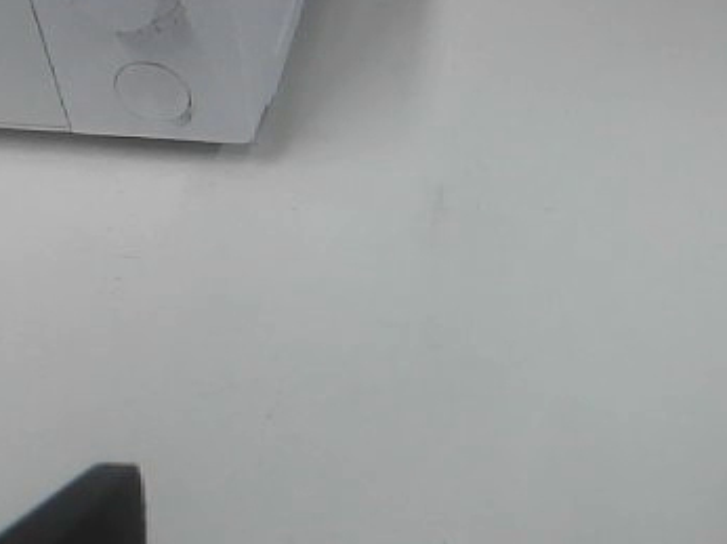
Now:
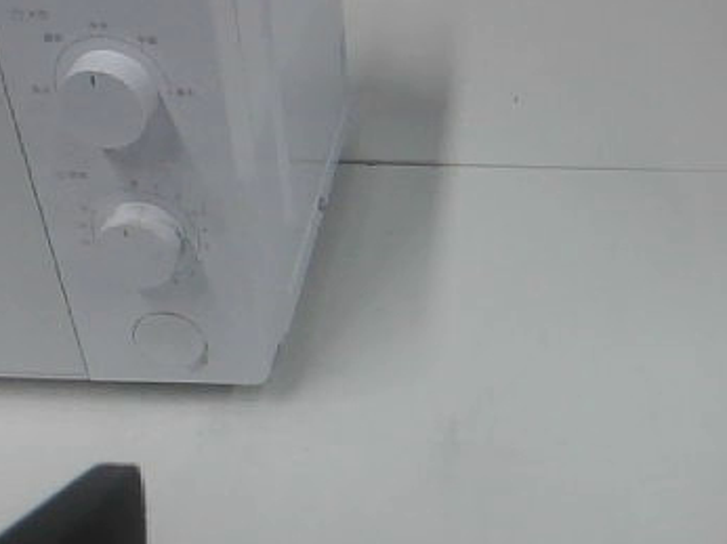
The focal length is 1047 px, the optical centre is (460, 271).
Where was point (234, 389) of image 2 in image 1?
[220, 148]
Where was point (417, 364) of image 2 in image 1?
[405, 133]
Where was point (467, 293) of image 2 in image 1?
[458, 66]
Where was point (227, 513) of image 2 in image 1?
[214, 265]
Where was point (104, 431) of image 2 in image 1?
[88, 186]
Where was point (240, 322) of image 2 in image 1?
[225, 76]
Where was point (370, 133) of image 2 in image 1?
out of view
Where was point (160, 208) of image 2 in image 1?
out of view
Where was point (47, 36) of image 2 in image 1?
out of view
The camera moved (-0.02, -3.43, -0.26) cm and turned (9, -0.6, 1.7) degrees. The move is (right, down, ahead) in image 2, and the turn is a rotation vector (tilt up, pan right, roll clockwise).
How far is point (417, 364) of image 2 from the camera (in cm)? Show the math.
Same point in image 1: (405, 133)
Lens distortion: small
With the camera's turn undone = (405, 133) rotated by (-9, 0.6, -1.7) degrees = (415, 300)
Parallax in y = 300 - 364 = -64 px
Pixels from centre = 300 - 271 = 29 px
Depth = (focal length * move down - pixels from centre * move ahead) / parallax = (1047 * (-3.43) - 29 * (-0.26)) / (-64) = (-3591.21 - (-7.54)) / (-64) = -3583.67 / (-64) = 56.0 cm
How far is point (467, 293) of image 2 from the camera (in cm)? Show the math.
Same point in image 1: (458, 66)
Lens distortion: small
With the camera's turn undone = (458, 66) rotated by (-9, 0.6, -1.7) degrees = (465, 233)
Parallax in y = 233 - 293 = -60 px
Pixels from centre = 233 - 271 = -38 px
Depth = (focal length * move down - pixels from centre * move ahead) / parallax = (1047 * (-3.43) - (-38) * (-0.26)) / (-60) = (-3591.21 - 9.88) / (-60) = -3601.09 / (-60) = 60.0 cm
